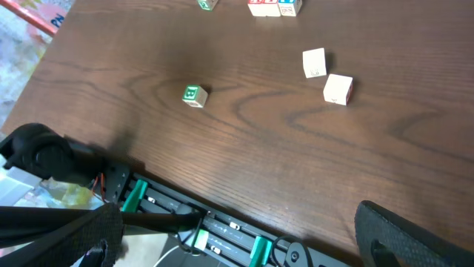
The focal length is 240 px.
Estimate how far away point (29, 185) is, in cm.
35.2
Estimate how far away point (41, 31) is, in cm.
98.8
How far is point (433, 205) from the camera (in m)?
0.263
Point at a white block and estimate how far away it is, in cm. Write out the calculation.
Position in the image: (313, 55)
Endpoints: (312, 50), (316, 76)
Size in the image = sqrt((316 - 312)^2 + (76 - 50)^2) = 26 px
Actual size ≈ 3.9 cm
Depth = focal length * actual size / size in the image = 240 * 3.9 / 26 = 36.0 cm
